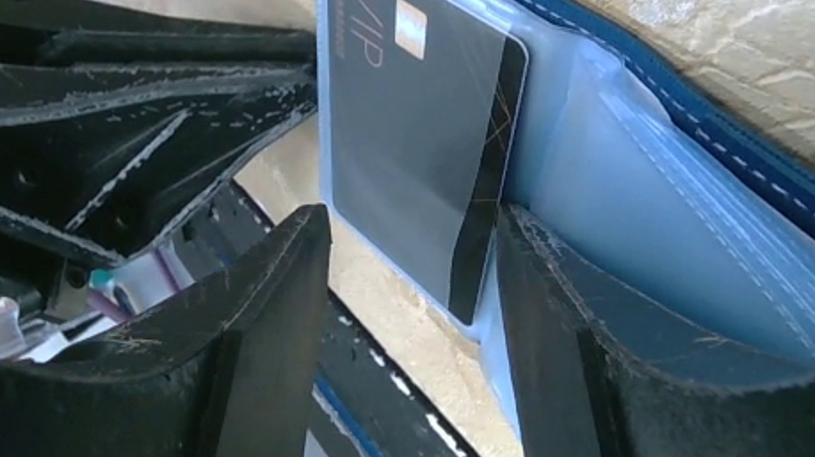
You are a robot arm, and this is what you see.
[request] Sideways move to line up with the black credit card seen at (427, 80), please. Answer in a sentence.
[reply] I'd say 0.4 centimeters right.
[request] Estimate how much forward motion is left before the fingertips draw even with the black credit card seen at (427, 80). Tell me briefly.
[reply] 1.8 centimeters more.
